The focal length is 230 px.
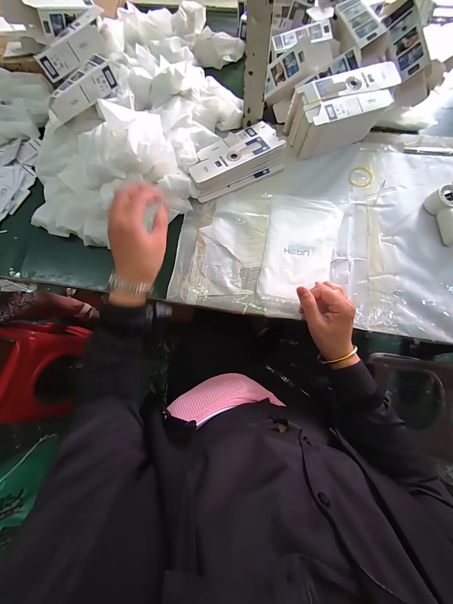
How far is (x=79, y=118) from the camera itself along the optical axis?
1.561ft

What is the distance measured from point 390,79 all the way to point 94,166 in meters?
0.57

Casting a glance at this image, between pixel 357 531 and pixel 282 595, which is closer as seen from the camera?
pixel 282 595

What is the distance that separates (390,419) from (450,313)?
227 millimetres

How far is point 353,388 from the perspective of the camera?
365mm

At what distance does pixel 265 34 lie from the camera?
0.36m

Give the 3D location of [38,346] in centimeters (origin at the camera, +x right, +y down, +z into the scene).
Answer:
(-62.7, 14.9, 77.7)

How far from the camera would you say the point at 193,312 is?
2.195ft

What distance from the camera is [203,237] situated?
1.525 feet

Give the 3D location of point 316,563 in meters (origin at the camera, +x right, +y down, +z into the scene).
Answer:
(0.054, 0.157, 0.140)

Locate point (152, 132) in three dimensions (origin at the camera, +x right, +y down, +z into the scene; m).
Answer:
(-0.132, -0.302, 0.415)

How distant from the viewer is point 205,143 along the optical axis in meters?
0.50

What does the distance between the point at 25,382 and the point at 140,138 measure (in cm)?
81.5

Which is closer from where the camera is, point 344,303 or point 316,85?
point 344,303

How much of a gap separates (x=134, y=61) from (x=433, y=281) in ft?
2.43

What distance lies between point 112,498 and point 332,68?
738 millimetres

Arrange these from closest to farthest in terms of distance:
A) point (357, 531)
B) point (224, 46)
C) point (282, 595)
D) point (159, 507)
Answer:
point (282, 595)
point (159, 507)
point (357, 531)
point (224, 46)

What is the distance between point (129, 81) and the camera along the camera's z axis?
0.46 meters

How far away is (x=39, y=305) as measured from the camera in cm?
89.4

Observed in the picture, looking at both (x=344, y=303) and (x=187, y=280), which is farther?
(x=187, y=280)

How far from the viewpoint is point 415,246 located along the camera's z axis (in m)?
0.45

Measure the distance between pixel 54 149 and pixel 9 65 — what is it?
0.798 ft

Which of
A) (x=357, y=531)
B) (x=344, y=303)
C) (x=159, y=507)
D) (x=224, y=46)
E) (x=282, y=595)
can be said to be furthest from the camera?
(x=224, y=46)
